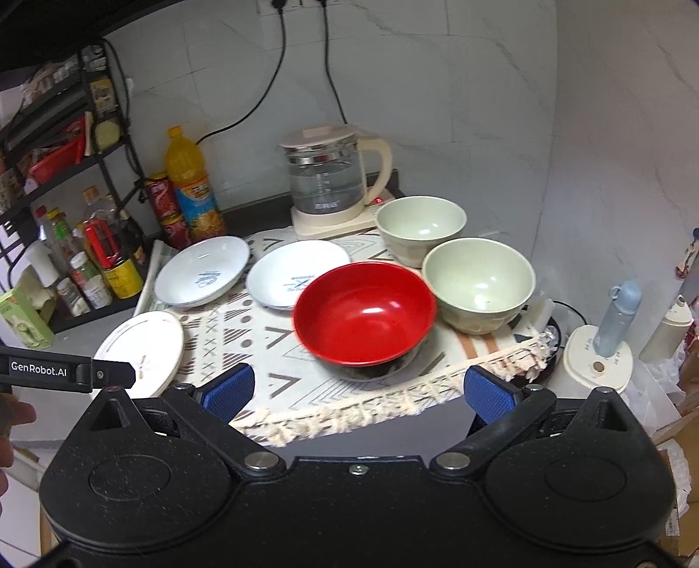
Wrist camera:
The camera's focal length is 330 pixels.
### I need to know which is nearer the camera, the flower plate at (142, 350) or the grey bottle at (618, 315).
The flower plate.

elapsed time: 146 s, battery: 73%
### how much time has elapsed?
146 seconds

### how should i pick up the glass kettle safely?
hold it by the cream handle and keep it upright, since there's liquid inside and it could be hot.

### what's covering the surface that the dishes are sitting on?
it's a pale cloth with dark geometric patterns and a tasselled edge.

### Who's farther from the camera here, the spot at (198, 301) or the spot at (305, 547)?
The spot at (198, 301).

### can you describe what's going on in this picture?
a black two-jawed gripper with blue pads is facing a counter set with bowls and plates. a glass kettle stands at the back against a marble-look wall, and a black rack of bottles is on the left. a few more items, including a light blue bottle, are off to the right.

